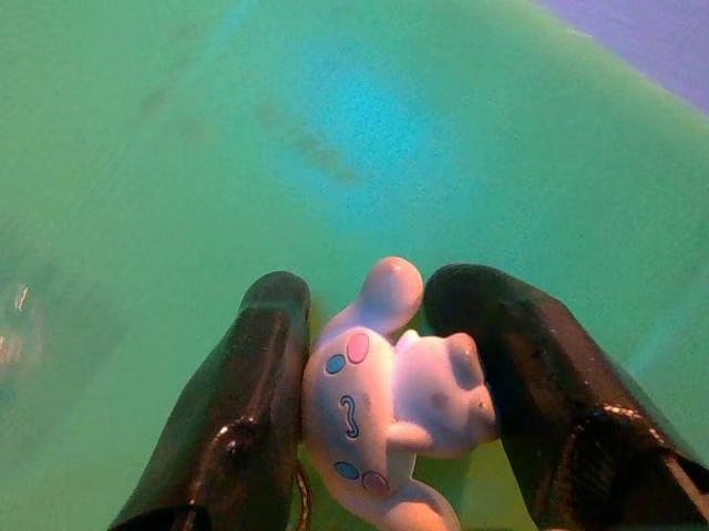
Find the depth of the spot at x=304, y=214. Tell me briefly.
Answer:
Roughly 12 centimetres.
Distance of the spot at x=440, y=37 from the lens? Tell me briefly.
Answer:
The depth is 12 centimetres.
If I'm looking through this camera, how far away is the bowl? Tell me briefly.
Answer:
I can't tell, because I don't see any bowl.
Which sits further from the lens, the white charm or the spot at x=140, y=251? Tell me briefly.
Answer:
The spot at x=140, y=251, it's more distant.
